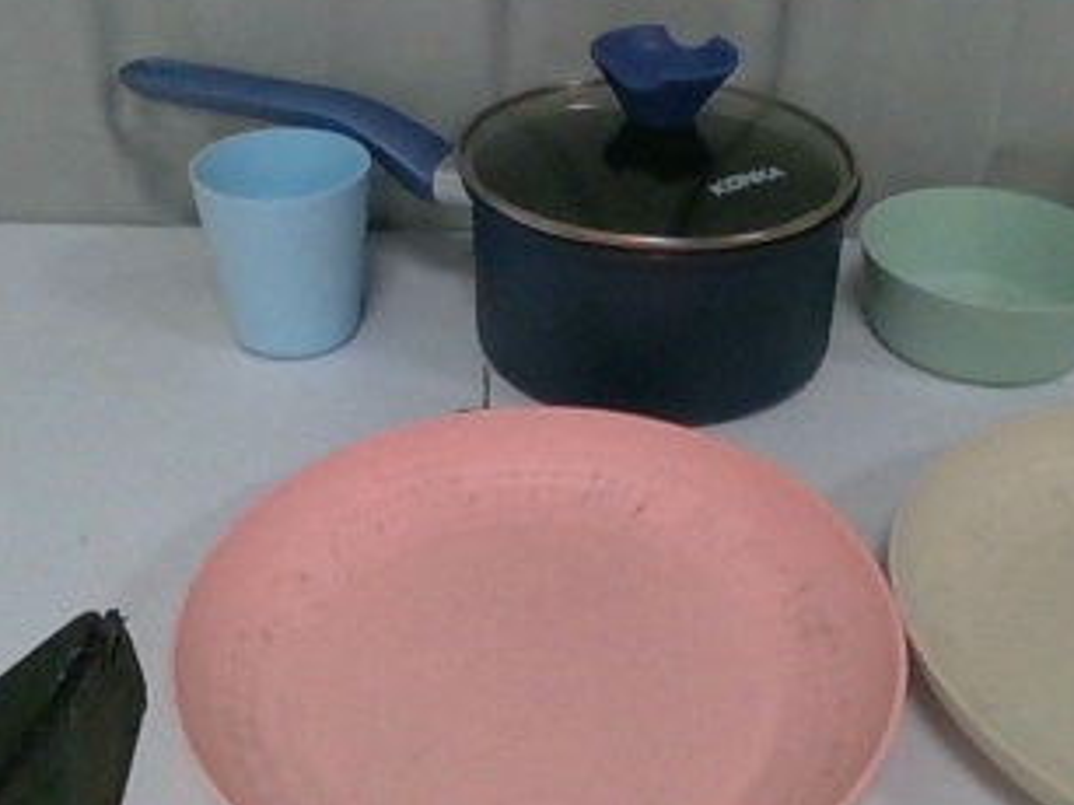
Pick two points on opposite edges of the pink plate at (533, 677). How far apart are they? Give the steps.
Actual size ~ 22.0 cm
Edges: (176, 675), (904, 675)
Size in pixels = 904 - 176 = 728 px
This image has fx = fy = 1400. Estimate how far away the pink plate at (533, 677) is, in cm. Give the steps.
Depth = focal length * actual size / size in pixels = 1400 * 22.0 / 728 = 42.3 cm
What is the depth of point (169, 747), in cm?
43.0
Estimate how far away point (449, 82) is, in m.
0.659
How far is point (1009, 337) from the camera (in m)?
0.589
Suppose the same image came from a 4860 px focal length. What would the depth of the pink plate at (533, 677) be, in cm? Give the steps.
Depth = focal length * actual size / size in pixels = 4860 * 22.0 / 728 = 146.9 cm
